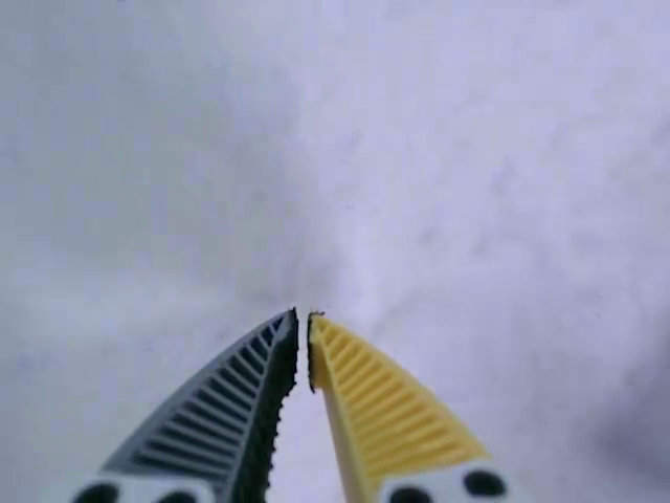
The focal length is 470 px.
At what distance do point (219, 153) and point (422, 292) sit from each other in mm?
69

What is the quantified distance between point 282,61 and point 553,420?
13.1 centimetres

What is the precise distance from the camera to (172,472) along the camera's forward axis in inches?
3.17

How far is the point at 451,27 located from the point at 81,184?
0.106 m

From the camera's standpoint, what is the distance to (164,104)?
0.406ft

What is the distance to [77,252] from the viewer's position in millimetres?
130

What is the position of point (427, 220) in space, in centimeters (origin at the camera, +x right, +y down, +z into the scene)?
(2.6, -0.9, 13.3)

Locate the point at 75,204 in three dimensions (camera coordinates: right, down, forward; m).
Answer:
(-0.070, -0.013, 0.128)

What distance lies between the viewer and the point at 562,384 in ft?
0.471

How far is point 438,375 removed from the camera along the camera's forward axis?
14.2 cm

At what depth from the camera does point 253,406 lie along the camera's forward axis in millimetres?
95

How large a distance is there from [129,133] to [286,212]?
0.046 metres

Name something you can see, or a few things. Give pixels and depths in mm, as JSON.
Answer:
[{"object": "worktop", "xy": [470, 157], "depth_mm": 131}]

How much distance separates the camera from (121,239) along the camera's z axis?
5.11 inches

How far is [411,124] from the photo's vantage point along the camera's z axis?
12.8 cm
